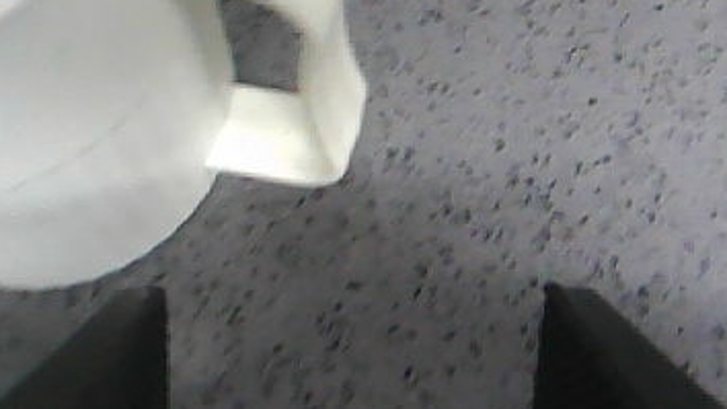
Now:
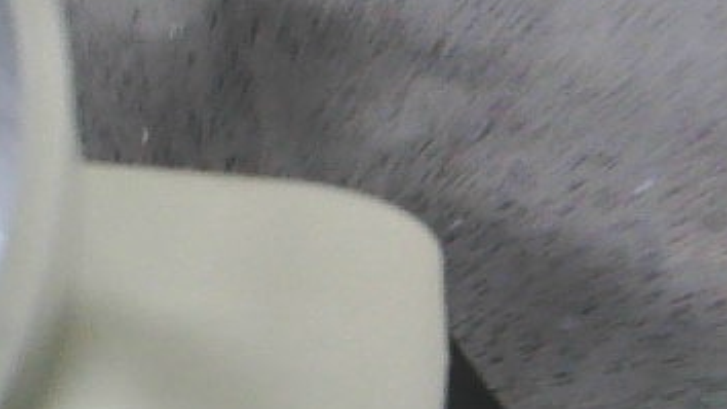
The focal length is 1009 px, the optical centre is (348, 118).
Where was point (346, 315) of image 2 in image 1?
moved
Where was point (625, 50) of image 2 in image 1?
out of view
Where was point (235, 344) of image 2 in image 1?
moved
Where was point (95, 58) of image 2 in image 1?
out of view
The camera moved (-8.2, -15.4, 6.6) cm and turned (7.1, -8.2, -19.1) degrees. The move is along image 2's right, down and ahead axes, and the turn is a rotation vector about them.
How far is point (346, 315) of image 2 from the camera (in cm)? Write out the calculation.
In image 1: it moved, so can't triangulate
Depth by eye ≈ 8.5 cm
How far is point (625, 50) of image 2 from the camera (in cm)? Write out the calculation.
In image 1: out of view, so can't triangulate
Depth by eye ≈ 28.4 cm
